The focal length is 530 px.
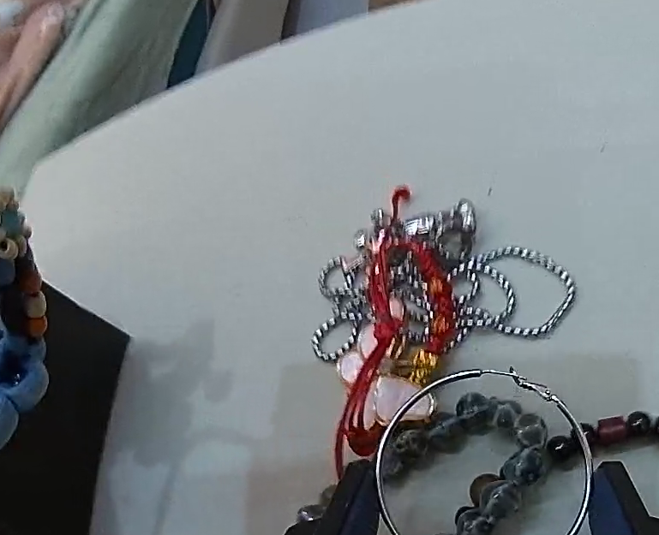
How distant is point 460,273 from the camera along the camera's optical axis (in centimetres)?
15.9

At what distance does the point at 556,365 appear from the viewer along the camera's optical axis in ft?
0.440

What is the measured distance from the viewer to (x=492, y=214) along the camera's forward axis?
16.6cm

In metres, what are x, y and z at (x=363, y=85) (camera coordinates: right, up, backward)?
(0.011, 0.080, -0.223)

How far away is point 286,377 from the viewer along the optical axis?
0.557 ft

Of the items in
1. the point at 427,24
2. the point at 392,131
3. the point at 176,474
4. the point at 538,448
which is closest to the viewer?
the point at 538,448

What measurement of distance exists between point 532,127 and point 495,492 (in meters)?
0.127

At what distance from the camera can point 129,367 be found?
0.204m

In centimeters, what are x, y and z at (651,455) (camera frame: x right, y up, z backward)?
(8.1, -4.8, -11.1)

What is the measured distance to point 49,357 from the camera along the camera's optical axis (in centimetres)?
17.2

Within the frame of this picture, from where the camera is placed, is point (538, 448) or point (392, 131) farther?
point (392, 131)

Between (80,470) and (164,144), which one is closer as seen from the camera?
(80,470)

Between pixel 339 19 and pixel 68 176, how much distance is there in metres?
0.911

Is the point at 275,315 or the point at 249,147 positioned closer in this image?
the point at 275,315

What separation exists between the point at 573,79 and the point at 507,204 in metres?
0.064

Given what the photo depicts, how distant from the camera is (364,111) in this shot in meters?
0.214

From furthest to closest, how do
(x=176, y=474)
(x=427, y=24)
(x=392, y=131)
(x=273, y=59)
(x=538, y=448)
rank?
1. (x=273, y=59)
2. (x=427, y=24)
3. (x=392, y=131)
4. (x=176, y=474)
5. (x=538, y=448)

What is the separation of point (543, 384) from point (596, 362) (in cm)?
1.6

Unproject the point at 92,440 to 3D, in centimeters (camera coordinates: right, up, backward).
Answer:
(-9.8, -6.2, -18.8)

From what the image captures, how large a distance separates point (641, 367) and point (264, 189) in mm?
156

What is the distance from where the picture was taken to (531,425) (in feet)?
0.401

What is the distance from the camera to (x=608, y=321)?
0.435 feet

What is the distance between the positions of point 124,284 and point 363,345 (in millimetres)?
126
